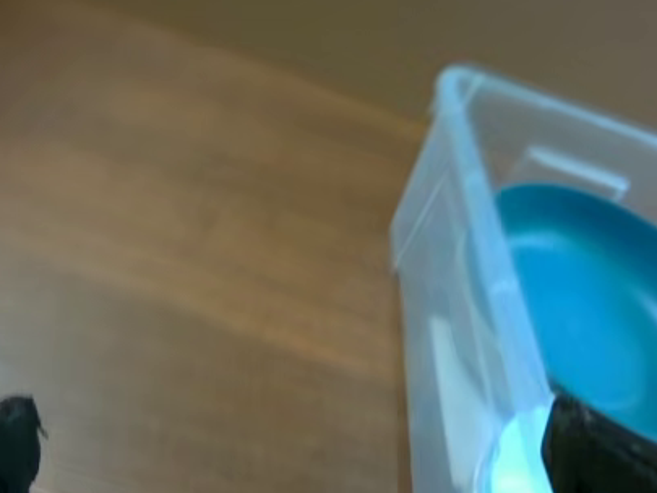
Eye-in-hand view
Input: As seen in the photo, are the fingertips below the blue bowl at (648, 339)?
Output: Yep.
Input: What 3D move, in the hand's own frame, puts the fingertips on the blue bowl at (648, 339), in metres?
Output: 0.257 meters to the right, 0.162 meters down and 0.238 meters forward.
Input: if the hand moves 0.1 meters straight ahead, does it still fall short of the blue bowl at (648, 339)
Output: Yep.
